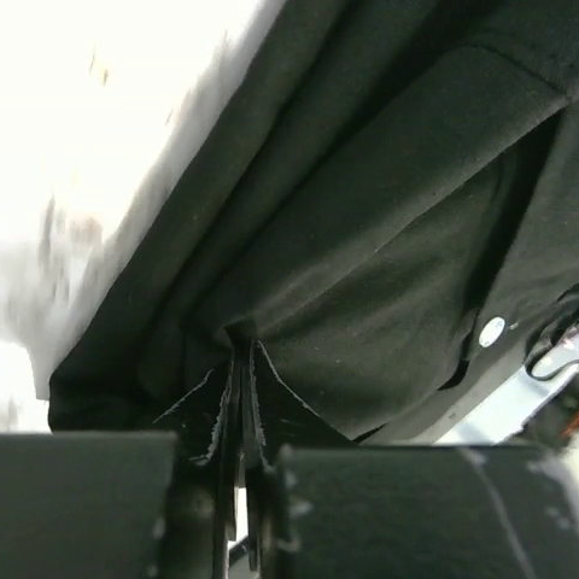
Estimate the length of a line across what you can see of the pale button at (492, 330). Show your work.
Real size ~ 2.0 cm
Opposite edges: (480, 343), (503, 320)
Size in the image = sqrt((503 - 480)**2 + (343 - 320)**2) = 33 px
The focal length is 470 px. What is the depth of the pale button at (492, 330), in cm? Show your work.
Distance = focal length * real size / size in the image = 470 * 2.0 / 33 = 28.5 cm
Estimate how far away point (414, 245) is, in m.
0.17
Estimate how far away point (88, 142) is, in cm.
8.6
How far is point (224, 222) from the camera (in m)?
0.11
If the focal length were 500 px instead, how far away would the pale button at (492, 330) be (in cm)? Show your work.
Distance = focal length * real size / size in the image = 500 * 2.0 / 33 = 30.3 cm
